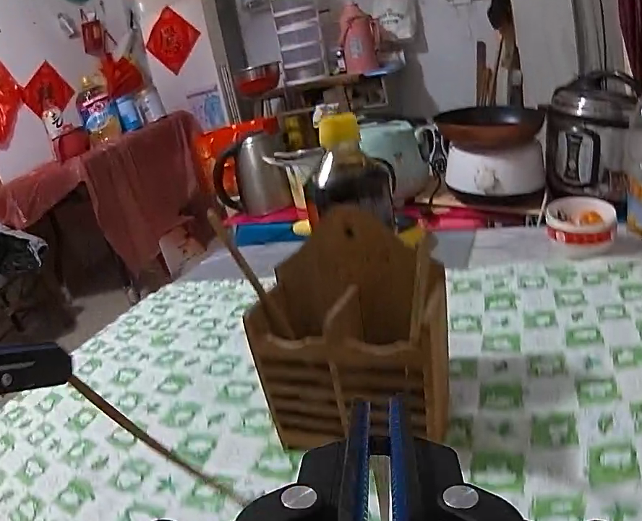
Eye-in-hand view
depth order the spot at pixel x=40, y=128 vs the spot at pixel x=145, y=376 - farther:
the spot at pixel x=40, y=128
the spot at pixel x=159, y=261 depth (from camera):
7.2 ft
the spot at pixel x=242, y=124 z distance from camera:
7.2 ft
